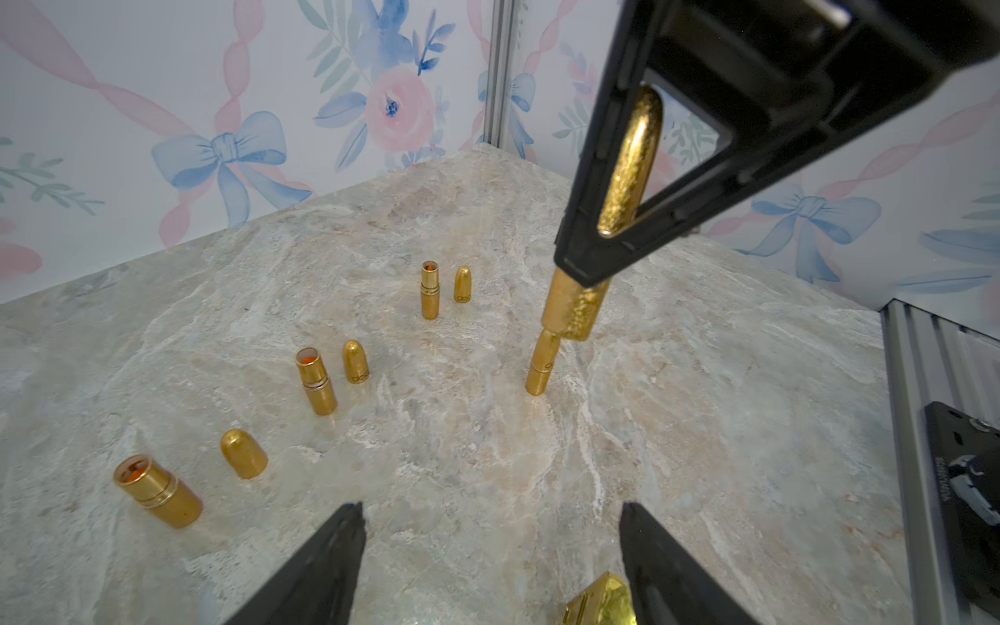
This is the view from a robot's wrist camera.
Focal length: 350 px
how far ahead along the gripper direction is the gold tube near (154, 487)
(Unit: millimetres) Roughly 72 mm.
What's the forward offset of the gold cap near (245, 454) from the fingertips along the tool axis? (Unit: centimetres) Roughly 10.8 cm.
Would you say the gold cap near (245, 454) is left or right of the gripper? Left, that's it.
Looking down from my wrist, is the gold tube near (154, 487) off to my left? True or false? true
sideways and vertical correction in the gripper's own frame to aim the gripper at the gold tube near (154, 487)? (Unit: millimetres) It's 189 mm left and 79 mm down in the gripper's frame.
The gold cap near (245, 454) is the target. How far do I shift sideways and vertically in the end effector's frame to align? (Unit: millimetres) The sideways and vertical offset from the gripper's axis to the gold cap near (245, 454) is 166 mm left and 95 mm down.
